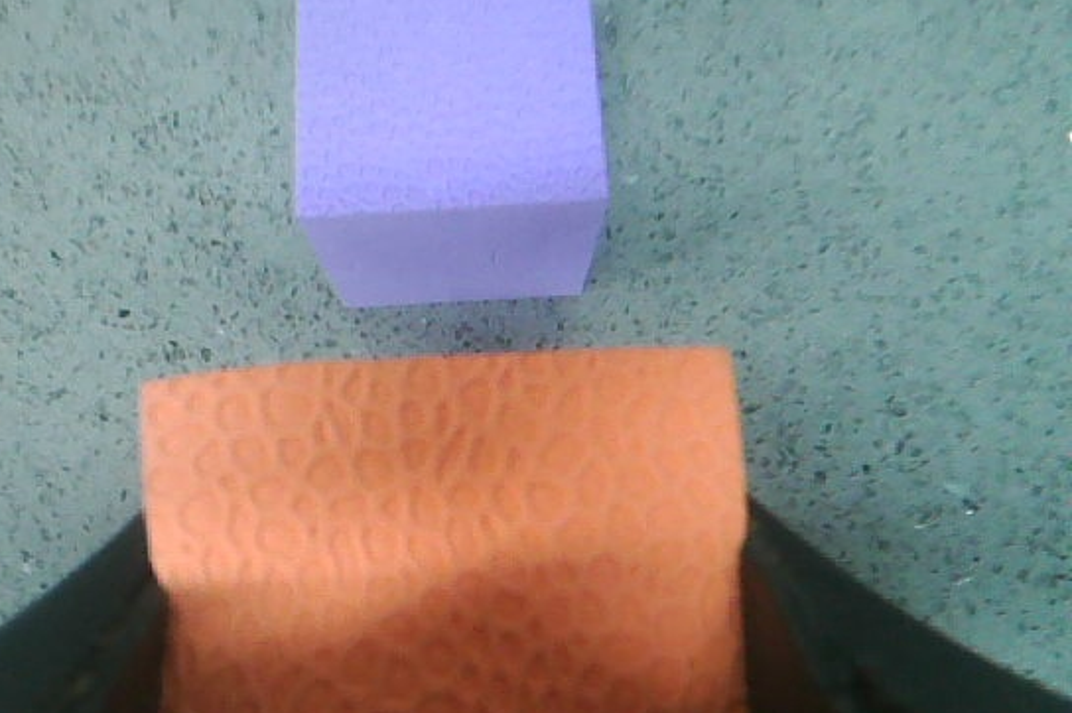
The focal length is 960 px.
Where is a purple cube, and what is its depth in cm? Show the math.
Pixel: (452, 166)
Edges: (295, 132), (600, 113)
Size in the image = √((600 - 295)² + (132 - 113)²) = 306 px
Real size ≈ 5.9 cm
Depth = focal length × real size / size in the image = 960 × 5.9 / 306 = 18.5 cm
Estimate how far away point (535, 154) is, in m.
0.183
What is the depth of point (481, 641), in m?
0.093
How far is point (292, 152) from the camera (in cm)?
25.5
